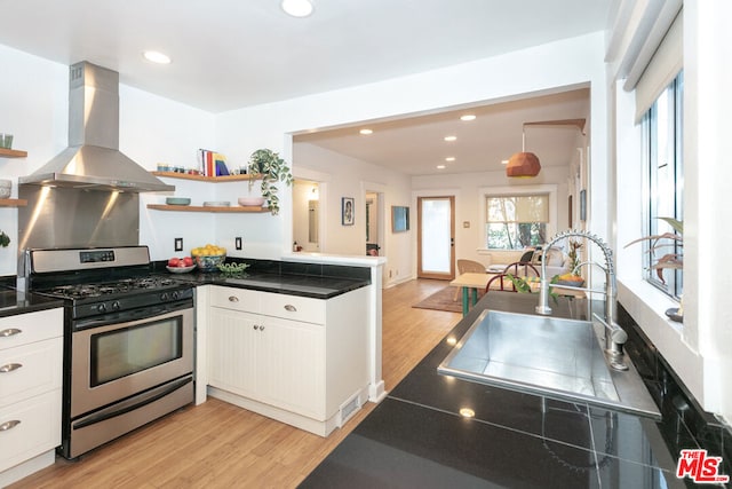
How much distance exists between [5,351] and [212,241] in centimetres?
187

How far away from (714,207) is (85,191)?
3256 millimetres

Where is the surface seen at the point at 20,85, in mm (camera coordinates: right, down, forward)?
(-2167, -996, 2287)

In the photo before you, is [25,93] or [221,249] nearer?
[25,93]

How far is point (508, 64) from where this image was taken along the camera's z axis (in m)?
2.25

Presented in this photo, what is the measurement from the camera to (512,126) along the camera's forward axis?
4.11 meters

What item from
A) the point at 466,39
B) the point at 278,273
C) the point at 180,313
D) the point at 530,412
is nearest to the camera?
the point at 530,412

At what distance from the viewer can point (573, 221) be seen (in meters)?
5.20

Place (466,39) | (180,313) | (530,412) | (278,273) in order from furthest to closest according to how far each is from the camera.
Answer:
1. (278,273)
2. (180,313)
3. (466,39)
4. (530,412)

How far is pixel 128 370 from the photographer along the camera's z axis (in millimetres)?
2186

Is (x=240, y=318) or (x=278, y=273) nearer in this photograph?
(x=240, y=318)

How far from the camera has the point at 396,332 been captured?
437cm

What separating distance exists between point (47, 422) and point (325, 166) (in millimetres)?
4042

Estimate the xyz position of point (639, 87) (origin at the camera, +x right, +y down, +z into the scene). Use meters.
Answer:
(1.17, -0.67, 1.57)

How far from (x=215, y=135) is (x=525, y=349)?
3.27 m

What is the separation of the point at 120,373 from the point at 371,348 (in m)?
1.60

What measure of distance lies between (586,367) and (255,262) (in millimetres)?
2660

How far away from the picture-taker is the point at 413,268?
842cm

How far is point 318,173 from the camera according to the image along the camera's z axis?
5023mm

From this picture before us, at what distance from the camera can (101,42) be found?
2.17 metres

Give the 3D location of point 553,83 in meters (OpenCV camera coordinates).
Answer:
(1.09, -0.94, 2.13)

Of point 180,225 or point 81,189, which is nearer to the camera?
point 81,189

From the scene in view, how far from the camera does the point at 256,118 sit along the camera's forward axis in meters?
3.27
